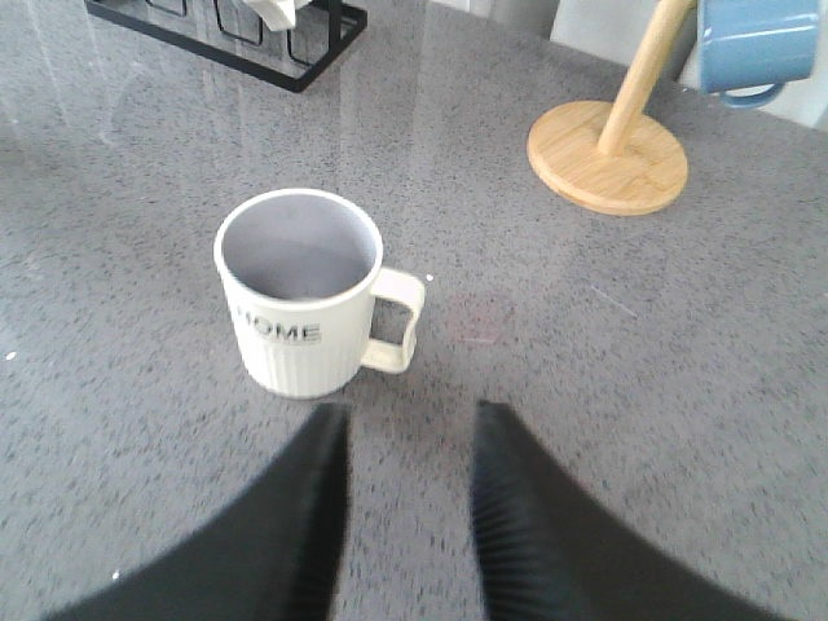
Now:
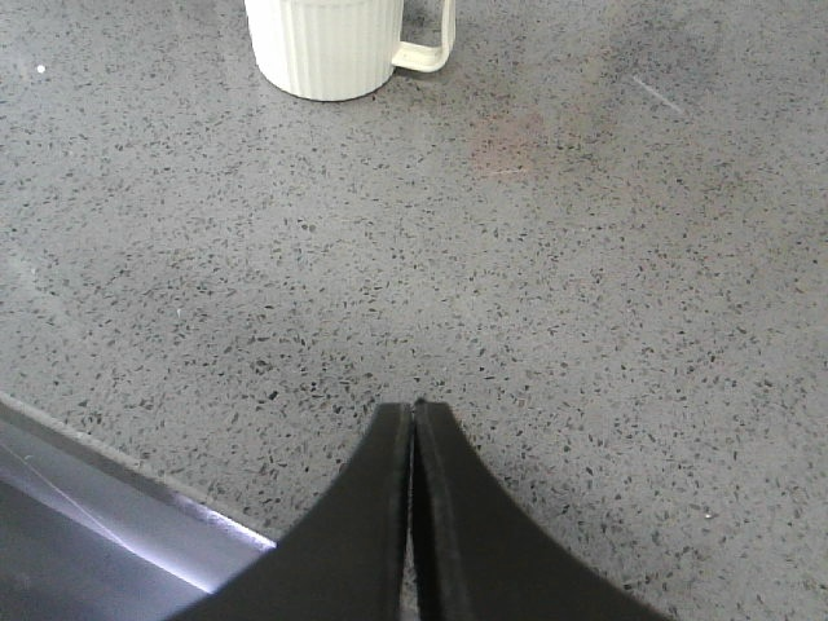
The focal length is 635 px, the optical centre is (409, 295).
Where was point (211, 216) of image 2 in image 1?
hidden
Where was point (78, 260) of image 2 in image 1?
[76, 584]
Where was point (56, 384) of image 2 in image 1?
out of view
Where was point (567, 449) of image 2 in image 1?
out of view
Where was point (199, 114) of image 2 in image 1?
[189, 413]
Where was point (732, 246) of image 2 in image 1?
hidden
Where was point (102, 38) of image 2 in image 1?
[107, 326]
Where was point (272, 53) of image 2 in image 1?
[257, 367]
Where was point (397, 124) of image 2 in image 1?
[362, 420]
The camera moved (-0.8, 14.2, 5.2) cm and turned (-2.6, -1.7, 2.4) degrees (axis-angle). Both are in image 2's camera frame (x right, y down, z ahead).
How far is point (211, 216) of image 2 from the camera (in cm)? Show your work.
Same point in image 1: hidden, so can't triangulate
Estimated depth ≈ 27.8 cm
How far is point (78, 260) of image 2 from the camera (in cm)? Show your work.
Same point in image 1: (76, 584)
Lens distortion: small
Without the rotation = (76, 584) rotated by (2.6, 1.7, -2.4) degrees = (117, 559)
Parallax in y = 559 − 260 = 299 px
Pixels from centre = 559 − 295 = 264 px
Depth = (focal length × move down − pixels from centre × move ahead) ÷ parallax = (635 × 14.2 − 264 × 5.2) ÷ 299 = (9017 − 1372.8) ÷ 299 = 7644.2 ÷ 299 = 25.6 cm
